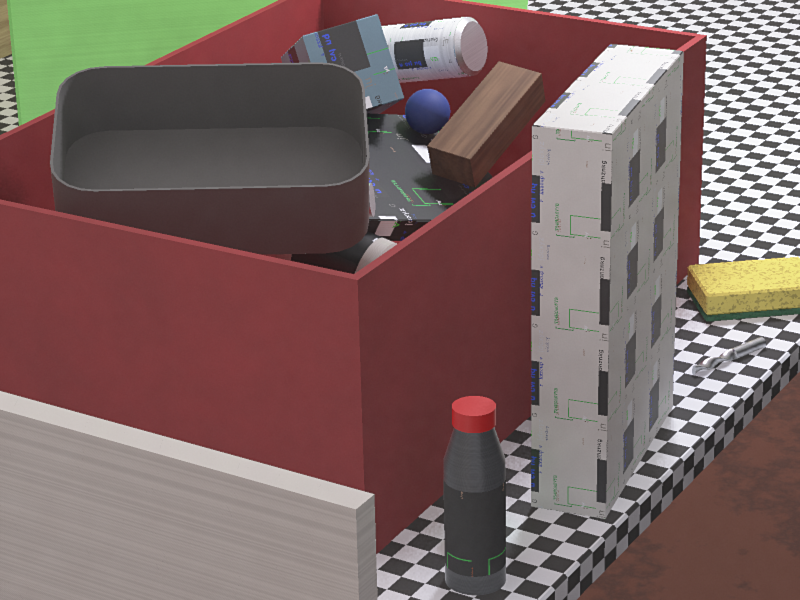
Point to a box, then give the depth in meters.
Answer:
(604, 276), 1.584 meters

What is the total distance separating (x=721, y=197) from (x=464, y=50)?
355mm

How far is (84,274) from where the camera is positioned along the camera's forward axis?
5.406 feet

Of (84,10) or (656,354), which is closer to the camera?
(656,354)

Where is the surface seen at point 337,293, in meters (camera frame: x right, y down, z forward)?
(-0.042, -0.004, 1.536)

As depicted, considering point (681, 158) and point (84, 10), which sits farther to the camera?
point (84, 10)

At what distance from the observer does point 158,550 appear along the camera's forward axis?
1.382 metres

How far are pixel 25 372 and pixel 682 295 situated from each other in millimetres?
620

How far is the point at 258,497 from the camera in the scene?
1.322 meters

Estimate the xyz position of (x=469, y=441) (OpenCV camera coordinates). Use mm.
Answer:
(47, 95, 1529)

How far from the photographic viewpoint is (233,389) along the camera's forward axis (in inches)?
63.62

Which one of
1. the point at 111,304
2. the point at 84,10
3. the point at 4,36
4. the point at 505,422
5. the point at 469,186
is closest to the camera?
the point at 111,304

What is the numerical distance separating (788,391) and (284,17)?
1368mm

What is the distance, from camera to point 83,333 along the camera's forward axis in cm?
167.0

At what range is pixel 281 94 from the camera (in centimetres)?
182.6

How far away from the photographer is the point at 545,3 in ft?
9.333

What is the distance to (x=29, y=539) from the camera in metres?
1.440

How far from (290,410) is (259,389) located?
2.8 cm

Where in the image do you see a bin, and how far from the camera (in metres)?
(217, 149), 1.825 metres
